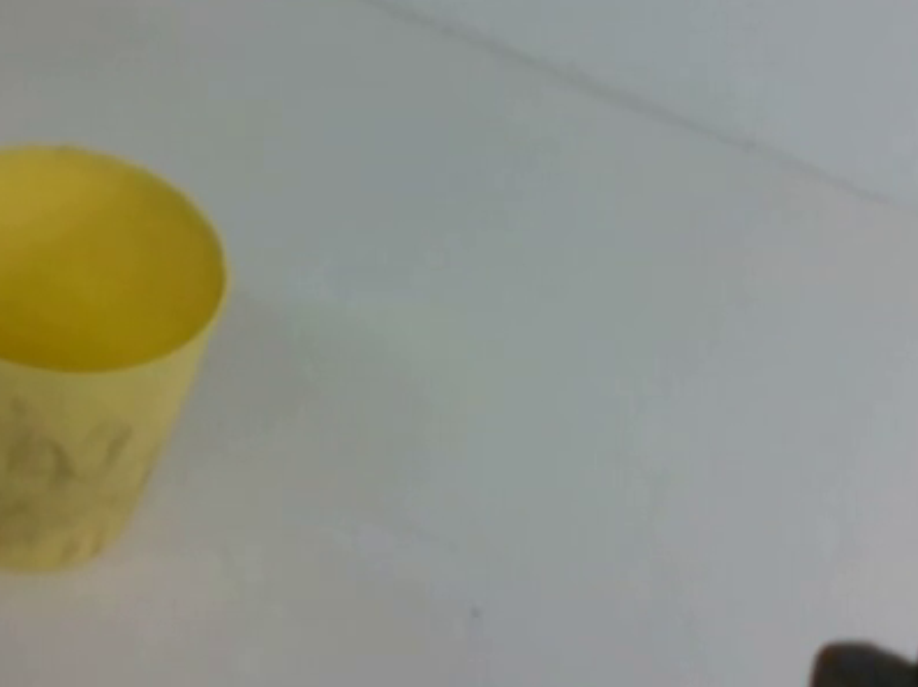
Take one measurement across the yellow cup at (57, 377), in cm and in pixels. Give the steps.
Real span ≈ 10.4 cm
Edge pixels: (57, 149), (57, 567)
Span in pixels = 567 - 149 = 418 px
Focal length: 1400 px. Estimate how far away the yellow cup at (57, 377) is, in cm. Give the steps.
Distance from the camera = focal length * real span / span in pixels = 1400 * 10.4 / 418 = 34.8 cm
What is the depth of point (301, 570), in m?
0.378
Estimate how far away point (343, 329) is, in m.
0.449
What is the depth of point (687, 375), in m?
0.475
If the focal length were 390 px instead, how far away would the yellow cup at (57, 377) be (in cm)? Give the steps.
Distance from the camera = focal length * real span / span in pixels = 390 * 10.4 / 418 = 9.7 cm
